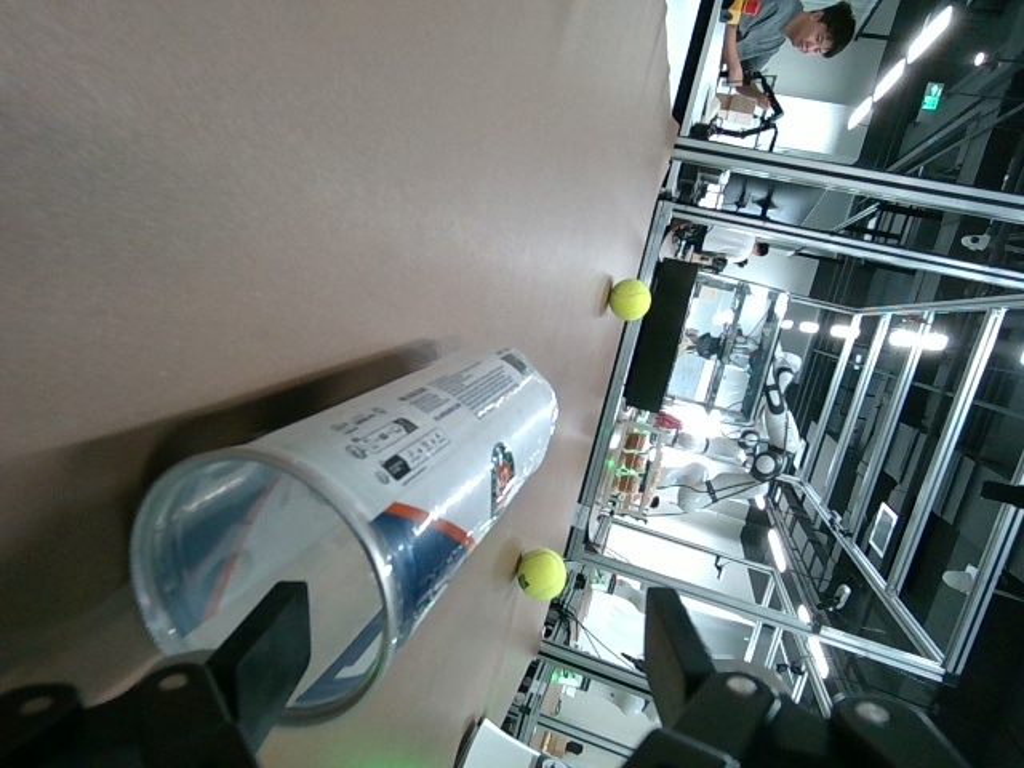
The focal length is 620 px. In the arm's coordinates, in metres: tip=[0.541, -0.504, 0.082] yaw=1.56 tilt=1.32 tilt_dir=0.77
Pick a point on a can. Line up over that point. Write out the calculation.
Can: pixel (364, 503)
Spot straight below the gripper: (415, 603)
Offset right in the picture ≈ 0.009 m (measured parallel to the ground, though from here the point appears left of the landing spot)
Offset up in the picture ≈ 0.031 m
Picture right, in the arm's axes = (cos(yaw), sin(yaw)) = (cos(1.56), sin(1.56)) = (0.011, 1.000)
Picture up, in the arm's axes = (-sin(yaw), cos(yaw)) = (-1.000, 0.011)
Move = offset right × picture right + offset up × picture up = 0.009 × (0.011, 1.000) + 0.031 × (-1.000, 0.011) = (-0.031, 0.009) m
New position = tip + move = (0.541, -0.504) + (-0.031, 0.009) = (0.510, -0.495) m
Distance to move = √((-0.031)² + 0.009²) = 0.032 m
Lined up already (within 0.02 m)? 0.032 ≥ 0.02, so no
